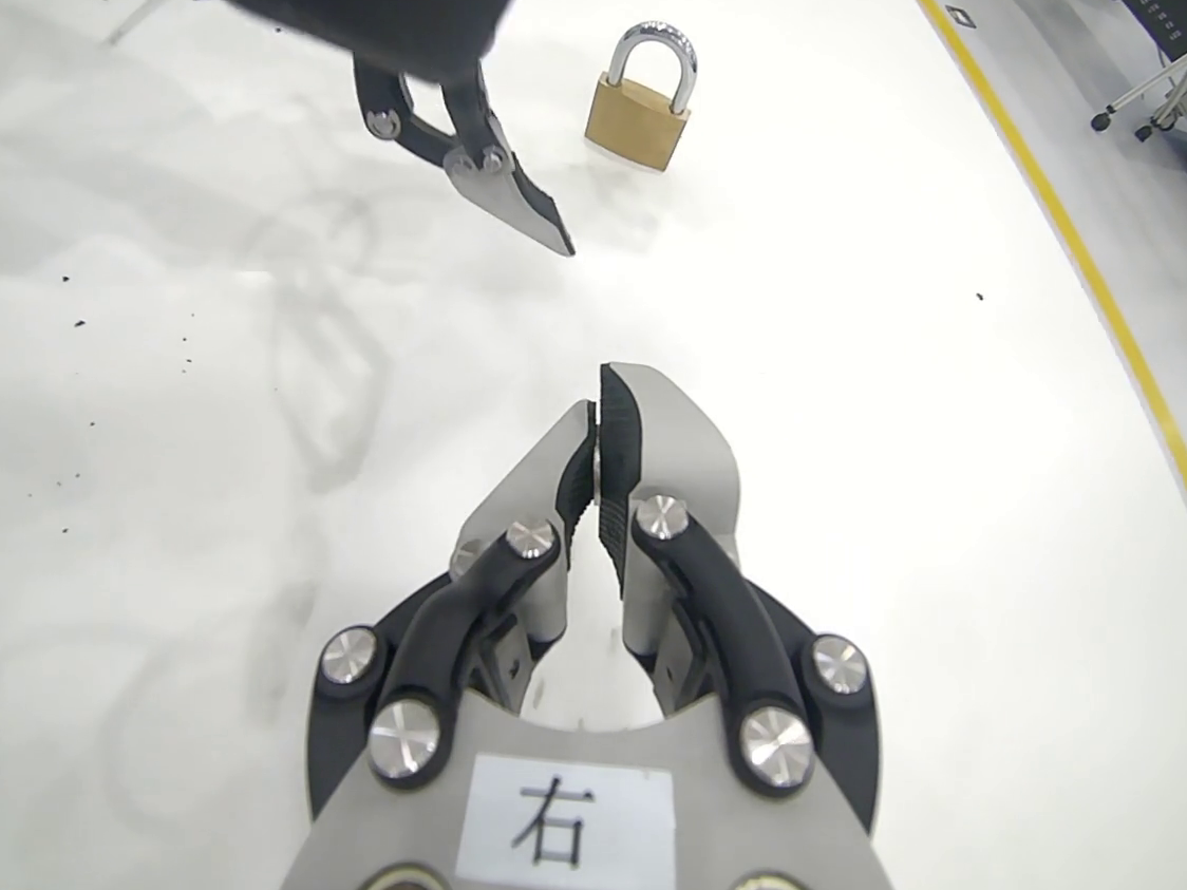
Q: Ignore everything else; how wide is the padlock? No need to be exact. Tell me briefly.
A: In reality, the padlock is 4cm wide.
Q: Compare the depth of the padlock and the white label; which is closer to the camera? Use a full sentence.
A: Of the padlock and the white label, nearest the camera position is the white label.
Q: How long would the padlock be if I held it up to a ruler? No need to be exact. Tell me briefly.
A: Along its longest axis, the padlock measures 6cm.
